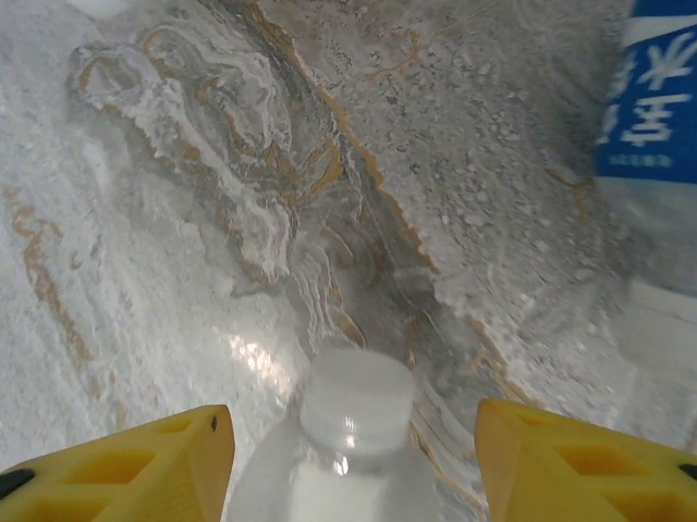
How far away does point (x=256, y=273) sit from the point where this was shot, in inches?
5.9 inches.
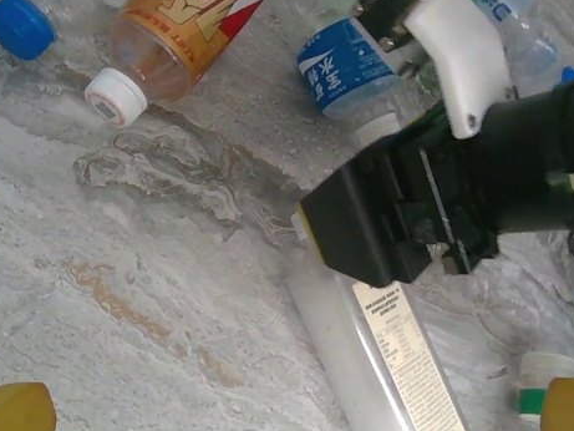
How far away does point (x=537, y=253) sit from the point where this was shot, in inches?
17.6 inches.
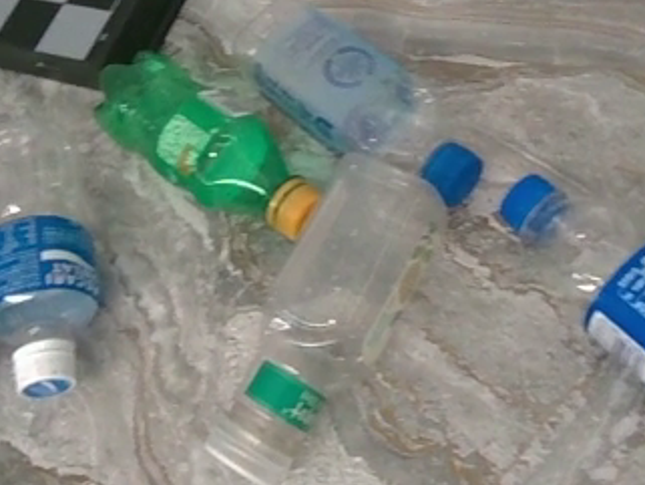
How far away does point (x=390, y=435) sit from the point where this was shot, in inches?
15.8 inches.
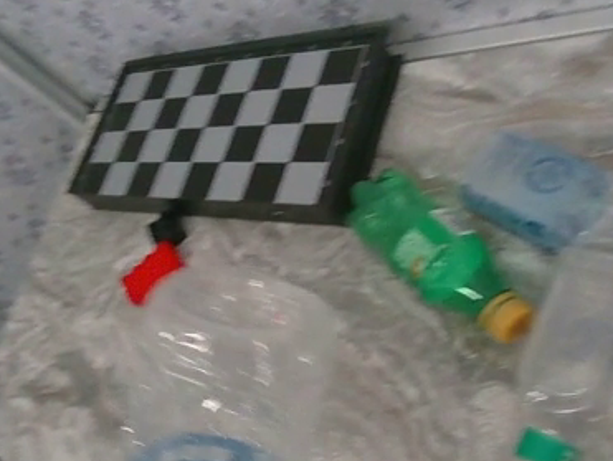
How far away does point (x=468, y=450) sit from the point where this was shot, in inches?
16.8 inches.
